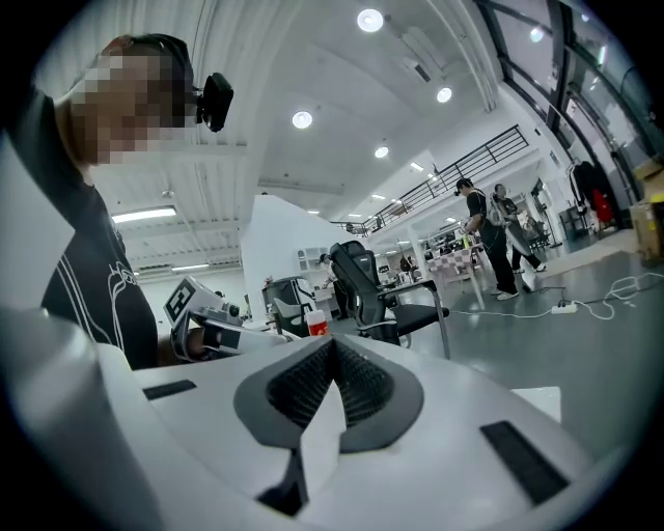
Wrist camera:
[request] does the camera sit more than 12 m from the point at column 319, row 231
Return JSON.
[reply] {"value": false}
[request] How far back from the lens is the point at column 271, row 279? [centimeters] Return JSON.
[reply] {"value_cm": 251.1}
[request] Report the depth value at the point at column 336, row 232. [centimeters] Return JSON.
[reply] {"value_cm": 532.5}
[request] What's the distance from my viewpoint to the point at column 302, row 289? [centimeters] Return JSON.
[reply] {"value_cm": 263.6}
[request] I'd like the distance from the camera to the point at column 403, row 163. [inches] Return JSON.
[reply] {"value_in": 225.9}
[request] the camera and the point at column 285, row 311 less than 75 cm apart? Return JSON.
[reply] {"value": false}
